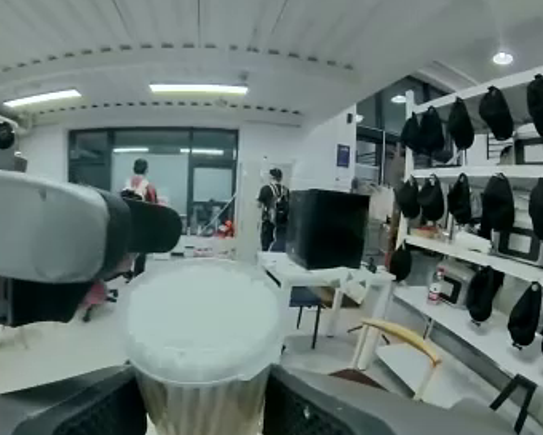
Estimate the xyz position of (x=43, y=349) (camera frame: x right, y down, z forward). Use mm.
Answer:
(-1631, 967, 1094)

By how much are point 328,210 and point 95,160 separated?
4.521 m

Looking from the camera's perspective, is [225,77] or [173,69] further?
[225,77]

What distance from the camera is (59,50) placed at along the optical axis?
177.3cm

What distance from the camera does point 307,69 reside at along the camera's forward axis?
2.735 meters

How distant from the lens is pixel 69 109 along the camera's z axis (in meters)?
3.393

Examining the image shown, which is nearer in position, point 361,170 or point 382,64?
point 382,64

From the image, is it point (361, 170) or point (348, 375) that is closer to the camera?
point (348, 375)

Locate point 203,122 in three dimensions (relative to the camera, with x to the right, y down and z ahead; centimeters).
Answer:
(-115.5, -175.2, 416.8)

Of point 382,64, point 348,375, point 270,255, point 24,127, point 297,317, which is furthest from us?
point 24,127

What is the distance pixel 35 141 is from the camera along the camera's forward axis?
3.251 meters

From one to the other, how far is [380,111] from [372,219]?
2.466m

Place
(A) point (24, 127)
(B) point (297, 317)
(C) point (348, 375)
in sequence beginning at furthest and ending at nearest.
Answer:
(A) point (24, 127) → (B) point (297, 317) → (C) point (348, 375)

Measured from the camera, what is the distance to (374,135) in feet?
17.006

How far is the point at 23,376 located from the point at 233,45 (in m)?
3.502

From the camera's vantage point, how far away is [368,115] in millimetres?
5231

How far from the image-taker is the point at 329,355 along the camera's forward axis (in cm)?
175.6

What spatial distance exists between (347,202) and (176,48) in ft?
7.997

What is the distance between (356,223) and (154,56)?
2.622 m

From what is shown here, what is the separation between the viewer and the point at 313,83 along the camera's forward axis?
321.5 cm

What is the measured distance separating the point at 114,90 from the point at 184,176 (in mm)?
1938

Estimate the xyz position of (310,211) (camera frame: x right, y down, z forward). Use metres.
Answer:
(0.223, -0.033, 1.418)

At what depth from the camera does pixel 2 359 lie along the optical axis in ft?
2.699
